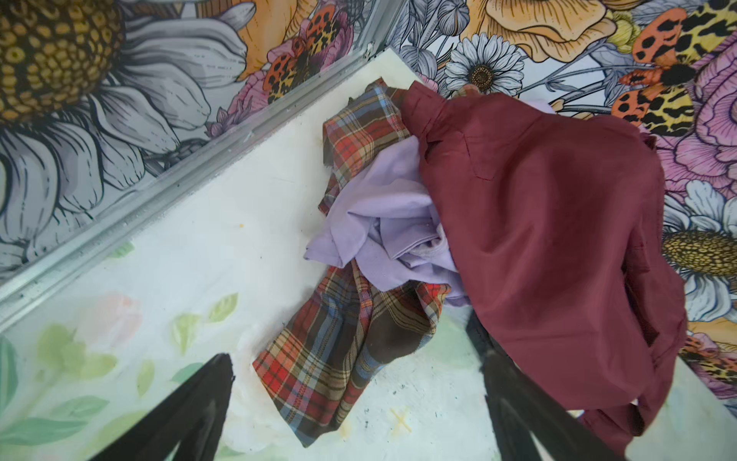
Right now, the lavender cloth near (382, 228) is 16.7 cm from the gripper tips.
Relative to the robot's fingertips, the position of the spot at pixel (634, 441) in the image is lower.
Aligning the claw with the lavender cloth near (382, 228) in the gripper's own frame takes 2.5 cm right and 3.1 cm down.
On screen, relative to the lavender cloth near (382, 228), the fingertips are lower.
